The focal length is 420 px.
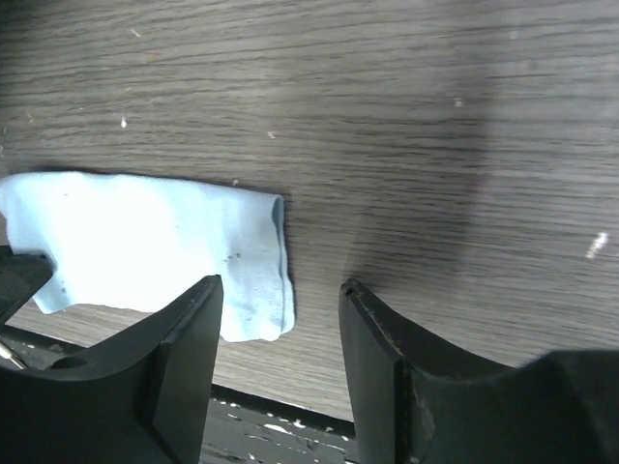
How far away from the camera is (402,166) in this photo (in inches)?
4.92

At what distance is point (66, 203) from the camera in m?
0.179

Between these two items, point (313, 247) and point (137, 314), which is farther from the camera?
point (137, 314)

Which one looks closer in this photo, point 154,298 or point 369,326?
point 369,326

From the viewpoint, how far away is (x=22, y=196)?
181 millimetres

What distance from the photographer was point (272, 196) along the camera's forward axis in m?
0.143

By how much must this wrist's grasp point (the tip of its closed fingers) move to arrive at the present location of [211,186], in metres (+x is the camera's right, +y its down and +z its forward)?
(-0.024, -0.037, 0.002)

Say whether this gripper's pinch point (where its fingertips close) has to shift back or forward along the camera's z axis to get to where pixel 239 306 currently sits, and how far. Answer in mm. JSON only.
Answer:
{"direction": "forward", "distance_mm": 21}

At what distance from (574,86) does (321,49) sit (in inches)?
2.52

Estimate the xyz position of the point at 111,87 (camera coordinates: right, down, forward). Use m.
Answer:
(-0.072, -0.053, 0.148)

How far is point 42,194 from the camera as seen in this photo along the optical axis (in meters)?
0.180

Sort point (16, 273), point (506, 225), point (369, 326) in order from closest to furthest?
point (369, 326) < point (506, 225) < point (16, 273)

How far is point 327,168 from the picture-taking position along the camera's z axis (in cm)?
13.4

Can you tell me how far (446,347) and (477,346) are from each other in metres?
0.066

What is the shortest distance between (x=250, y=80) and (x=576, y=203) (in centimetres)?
9.8

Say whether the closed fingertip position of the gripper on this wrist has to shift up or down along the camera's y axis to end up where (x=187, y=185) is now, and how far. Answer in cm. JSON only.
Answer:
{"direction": "up", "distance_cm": 3.7}

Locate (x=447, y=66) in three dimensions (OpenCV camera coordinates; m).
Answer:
(0.035, -0.043, 0.110)

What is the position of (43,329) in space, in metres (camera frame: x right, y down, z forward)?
(-0.160, 0.058, 0.240)

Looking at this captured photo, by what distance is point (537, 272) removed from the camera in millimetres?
125

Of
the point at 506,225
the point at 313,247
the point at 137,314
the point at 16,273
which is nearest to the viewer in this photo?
the point at 506,225

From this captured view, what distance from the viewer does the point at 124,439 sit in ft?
0.197

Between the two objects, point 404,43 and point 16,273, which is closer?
point 404,43

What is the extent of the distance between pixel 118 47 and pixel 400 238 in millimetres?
115

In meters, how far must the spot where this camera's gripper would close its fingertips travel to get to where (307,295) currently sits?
0.015

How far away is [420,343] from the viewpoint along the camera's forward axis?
0.287 ft

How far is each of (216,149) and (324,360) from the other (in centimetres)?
9.3
